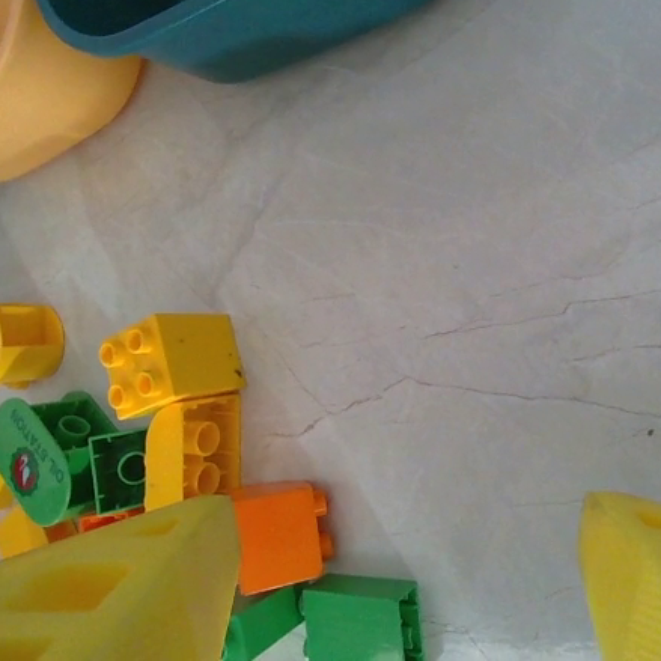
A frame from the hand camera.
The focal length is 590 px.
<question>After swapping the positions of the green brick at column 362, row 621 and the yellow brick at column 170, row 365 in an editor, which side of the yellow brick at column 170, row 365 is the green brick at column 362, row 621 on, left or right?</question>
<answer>left</answer>
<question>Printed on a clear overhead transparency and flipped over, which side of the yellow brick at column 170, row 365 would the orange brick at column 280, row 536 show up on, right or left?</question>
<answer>left</answer>
